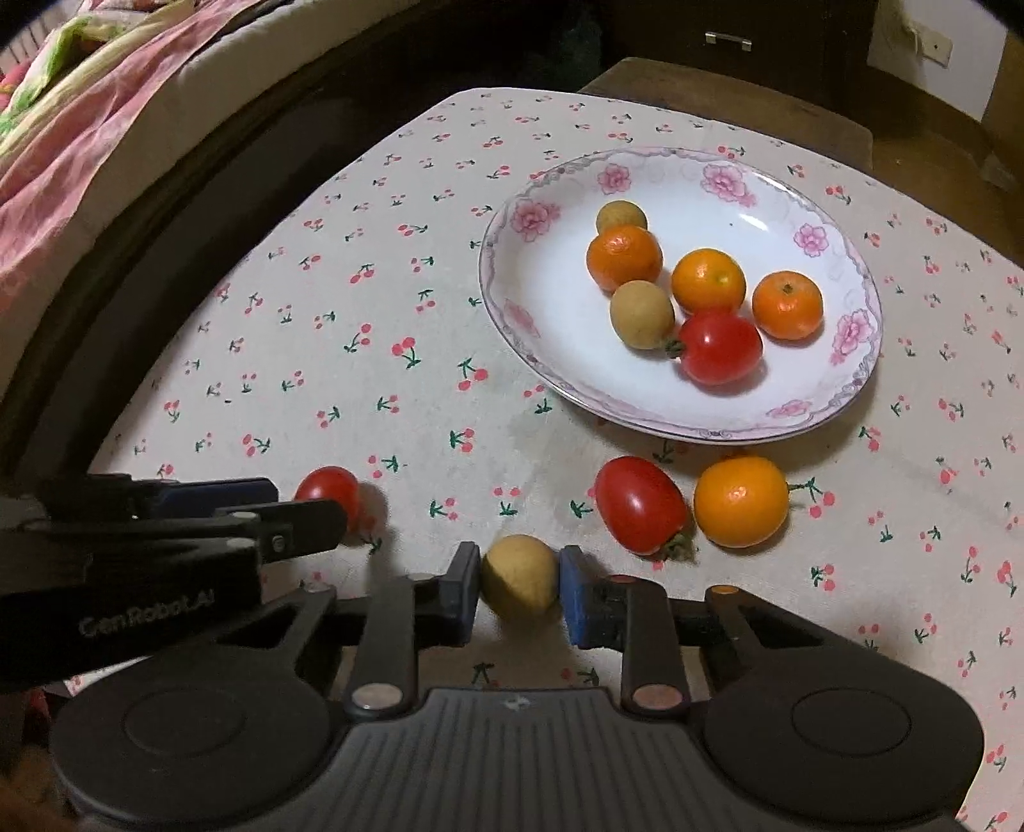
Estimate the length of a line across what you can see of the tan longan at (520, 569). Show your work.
Physical size: about 2.7 cm
Edges: (520, 534), (520, 624)
Apparent size = 624 - 534 = 90 px
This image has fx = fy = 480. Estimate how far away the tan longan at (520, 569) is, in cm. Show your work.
Depth = focal length * physical size / apparent size = 480 * 2.7 / 90 = 14.4 cm
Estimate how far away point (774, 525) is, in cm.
14.6
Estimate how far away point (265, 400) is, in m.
0.226
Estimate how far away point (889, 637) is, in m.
0.135
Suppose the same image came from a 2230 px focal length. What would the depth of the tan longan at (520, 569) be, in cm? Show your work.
Depth = focal length * physical size / apparent size = 2230 * 2.7 / 90 = 66.9 cm
